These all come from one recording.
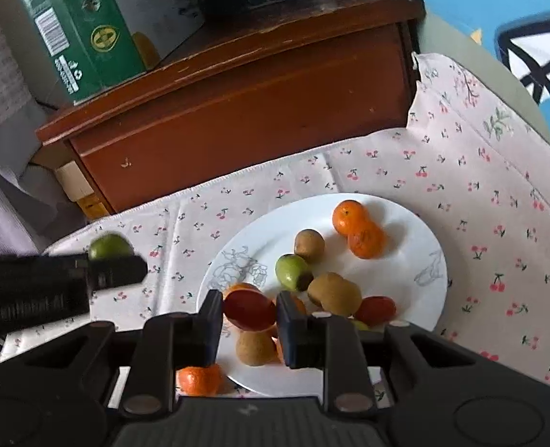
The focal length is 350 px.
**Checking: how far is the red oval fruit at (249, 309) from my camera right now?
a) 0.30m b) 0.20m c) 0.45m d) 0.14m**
d) 0.14m

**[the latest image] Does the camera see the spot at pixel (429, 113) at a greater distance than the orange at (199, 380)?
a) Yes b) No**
a) Yes

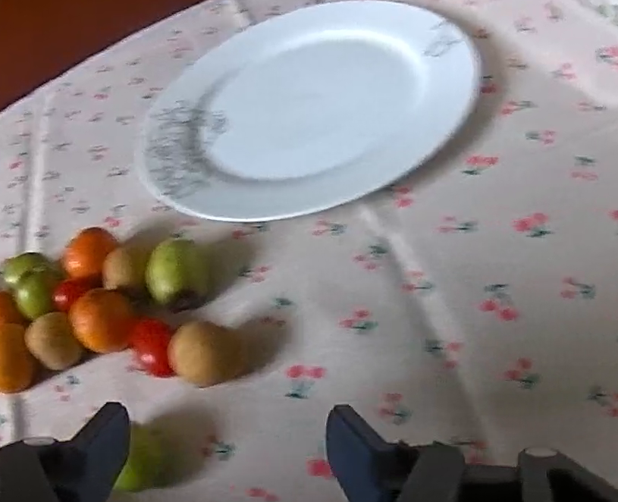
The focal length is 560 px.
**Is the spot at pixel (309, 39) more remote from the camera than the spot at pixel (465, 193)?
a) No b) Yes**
b) Yes

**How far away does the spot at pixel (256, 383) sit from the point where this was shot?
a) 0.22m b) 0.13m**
a) 0.22m

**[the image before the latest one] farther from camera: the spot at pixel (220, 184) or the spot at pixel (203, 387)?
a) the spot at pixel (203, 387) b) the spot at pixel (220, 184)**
b) the spot at pixel (220, 184)

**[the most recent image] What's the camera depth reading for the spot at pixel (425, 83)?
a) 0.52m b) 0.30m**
b) 0.30m

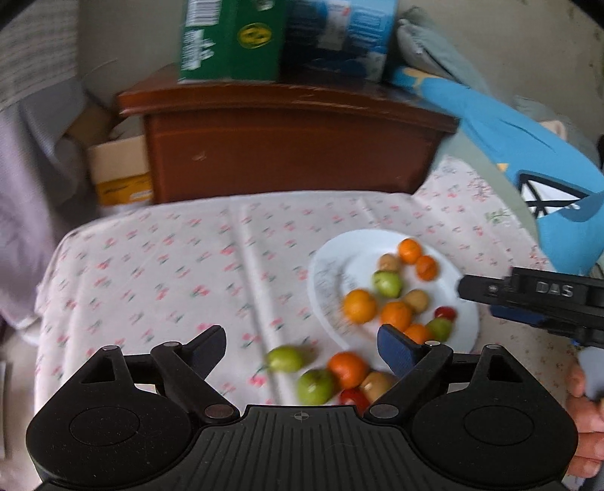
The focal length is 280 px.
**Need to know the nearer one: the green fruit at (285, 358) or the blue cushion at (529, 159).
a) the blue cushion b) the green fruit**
b) the green fruit

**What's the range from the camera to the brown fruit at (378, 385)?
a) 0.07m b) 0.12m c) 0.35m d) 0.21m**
d) 0.21m

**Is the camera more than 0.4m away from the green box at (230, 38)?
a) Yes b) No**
b) No

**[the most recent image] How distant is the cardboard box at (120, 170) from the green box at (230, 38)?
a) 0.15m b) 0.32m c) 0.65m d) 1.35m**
b) 0.32m

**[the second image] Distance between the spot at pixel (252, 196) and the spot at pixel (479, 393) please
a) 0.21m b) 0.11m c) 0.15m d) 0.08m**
c) 0.15m

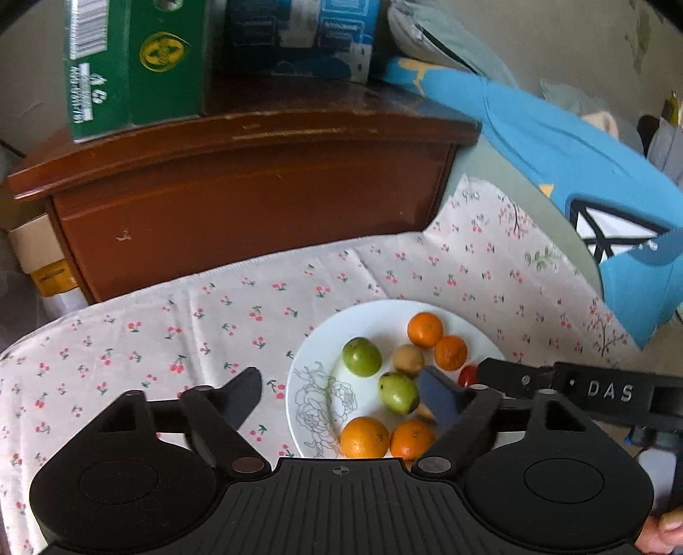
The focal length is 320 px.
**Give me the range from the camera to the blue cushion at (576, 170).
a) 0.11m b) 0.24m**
b) 0.24m

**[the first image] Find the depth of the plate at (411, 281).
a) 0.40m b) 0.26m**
b) 0.26m

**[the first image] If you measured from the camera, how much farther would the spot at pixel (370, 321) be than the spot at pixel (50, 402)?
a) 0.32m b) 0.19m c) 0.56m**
b) 0.19m

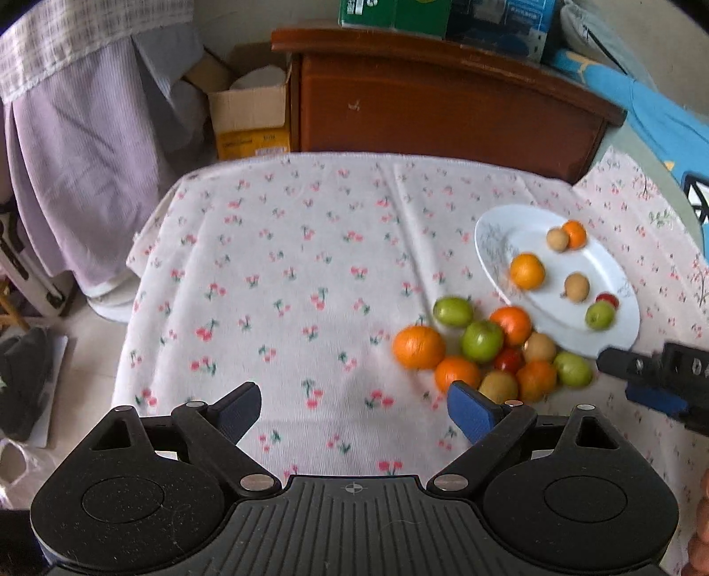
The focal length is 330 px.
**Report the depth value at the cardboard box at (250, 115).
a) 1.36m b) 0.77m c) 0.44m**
c) 0.44m

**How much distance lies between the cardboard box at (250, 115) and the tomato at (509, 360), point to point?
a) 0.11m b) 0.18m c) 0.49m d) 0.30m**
c) 0.49m

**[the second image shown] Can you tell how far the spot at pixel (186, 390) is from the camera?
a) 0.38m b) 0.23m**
b) 0.23m

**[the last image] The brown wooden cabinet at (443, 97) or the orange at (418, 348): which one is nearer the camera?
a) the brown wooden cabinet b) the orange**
b) the orange

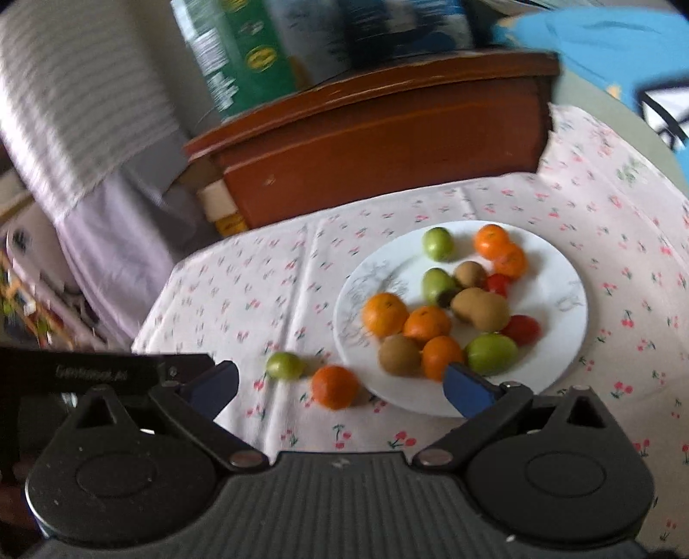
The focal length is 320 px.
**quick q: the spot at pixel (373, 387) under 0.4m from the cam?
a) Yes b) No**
a) Yes

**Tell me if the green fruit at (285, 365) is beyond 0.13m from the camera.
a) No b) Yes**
b) Yes

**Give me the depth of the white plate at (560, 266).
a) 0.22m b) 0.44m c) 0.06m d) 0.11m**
a) 0.22m

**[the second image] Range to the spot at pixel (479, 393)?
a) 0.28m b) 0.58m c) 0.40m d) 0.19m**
d) 0.19m

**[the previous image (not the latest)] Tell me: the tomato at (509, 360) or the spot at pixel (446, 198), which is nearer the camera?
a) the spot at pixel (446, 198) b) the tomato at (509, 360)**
b) the tomato at (509, 360)

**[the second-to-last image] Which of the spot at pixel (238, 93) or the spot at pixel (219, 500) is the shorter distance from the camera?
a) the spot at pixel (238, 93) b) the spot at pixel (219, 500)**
b) the spot at pixel (219, 500)

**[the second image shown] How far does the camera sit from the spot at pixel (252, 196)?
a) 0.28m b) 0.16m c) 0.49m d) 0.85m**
a) 0.28m

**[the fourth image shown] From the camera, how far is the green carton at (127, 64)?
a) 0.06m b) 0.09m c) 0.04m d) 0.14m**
d) 0.14m

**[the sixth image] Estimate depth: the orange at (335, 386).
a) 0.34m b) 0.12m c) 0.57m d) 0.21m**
d) 0.21m

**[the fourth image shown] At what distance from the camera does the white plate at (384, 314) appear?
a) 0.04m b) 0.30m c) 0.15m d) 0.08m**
b) 0.30m

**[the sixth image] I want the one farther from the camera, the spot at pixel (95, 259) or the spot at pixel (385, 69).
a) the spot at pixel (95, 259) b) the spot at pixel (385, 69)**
a) the spot at pixel (95, 259)

